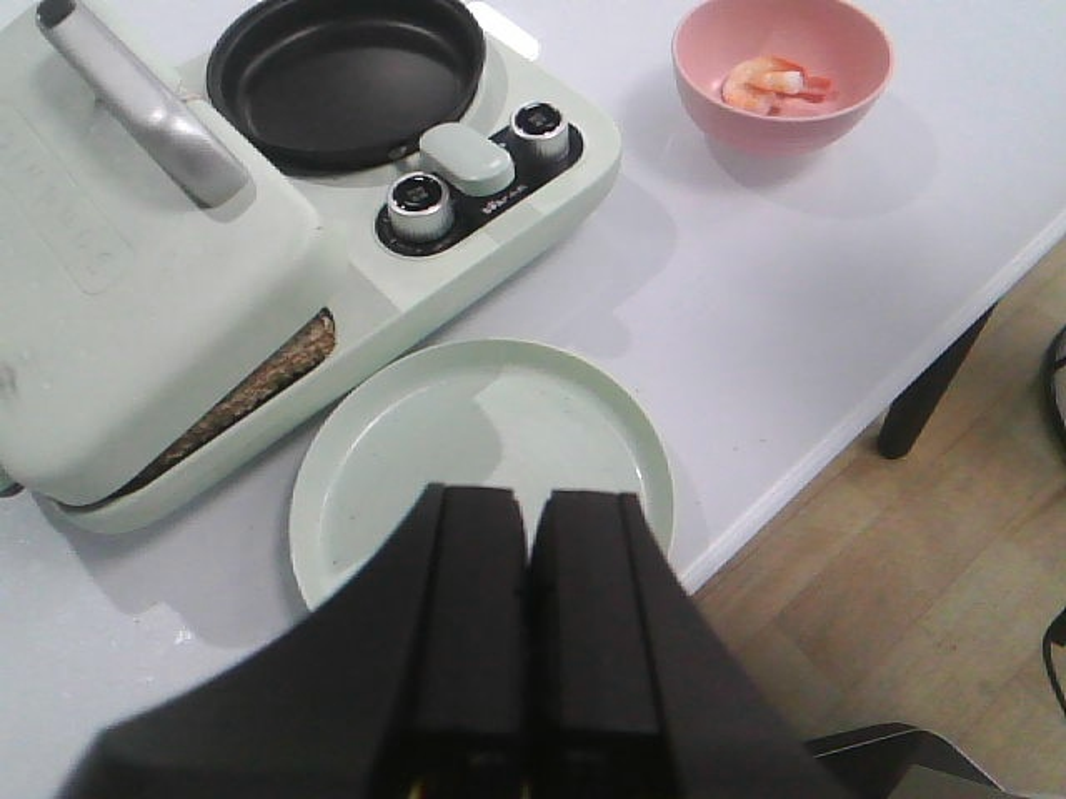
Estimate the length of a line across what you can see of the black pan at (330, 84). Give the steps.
True size ≈ 15.9 cm
Opposite edges: (207, 85), (477, 85)
Apparent size = 477 - 207 = 270 px
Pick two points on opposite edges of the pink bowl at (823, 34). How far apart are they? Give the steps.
True size ≈ 12.6 cm
Opposite edges: (677, 77), (888, 77)
Apparent size = 888 - 677 = 211 px
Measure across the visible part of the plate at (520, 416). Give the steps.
True size ≈ 18.0 cm
Opposite edges: (295, 488), (656, 432)
Apparent size = sqrt((656 - 295)^2 + (488 - 432)^2) = 365 px
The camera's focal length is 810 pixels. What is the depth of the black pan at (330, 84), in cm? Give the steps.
Depth = focal length * true size / apparent size = 810 * 15.9 / 270 = 47.7 cm
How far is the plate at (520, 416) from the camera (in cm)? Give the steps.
Depth = focal length * true size / apparent size = 810 * 18.0 / 365 = 39.9 cm
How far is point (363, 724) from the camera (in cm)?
6.5
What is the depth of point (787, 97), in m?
0.54
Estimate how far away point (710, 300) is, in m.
0.48
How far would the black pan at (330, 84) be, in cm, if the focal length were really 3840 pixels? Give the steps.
Depth = focal length * true size / apparent size = 3840 * 15.9 / 270 = 226.1 cm
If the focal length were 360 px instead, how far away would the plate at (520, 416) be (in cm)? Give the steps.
Depth = focal length * true size / apparent size = 360 * 18.0 / 365 = 17.8 cm
